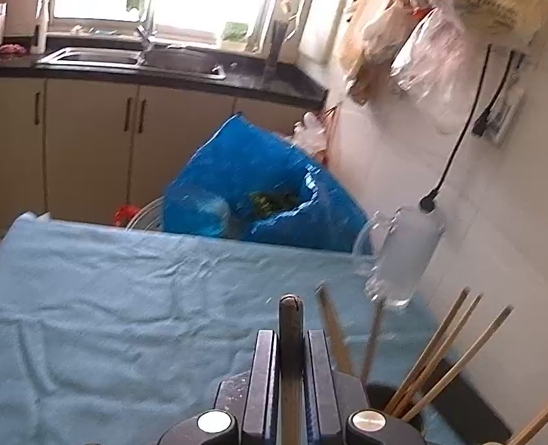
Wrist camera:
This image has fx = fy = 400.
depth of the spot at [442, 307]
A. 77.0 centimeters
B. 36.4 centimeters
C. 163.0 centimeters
A
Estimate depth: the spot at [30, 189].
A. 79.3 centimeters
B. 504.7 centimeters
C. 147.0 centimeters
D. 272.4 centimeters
C
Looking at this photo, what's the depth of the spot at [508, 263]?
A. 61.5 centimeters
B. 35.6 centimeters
A
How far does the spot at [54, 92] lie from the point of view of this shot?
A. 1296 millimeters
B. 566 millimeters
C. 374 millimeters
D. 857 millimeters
A
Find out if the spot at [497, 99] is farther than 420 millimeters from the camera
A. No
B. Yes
B
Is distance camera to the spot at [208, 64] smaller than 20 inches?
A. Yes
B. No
B
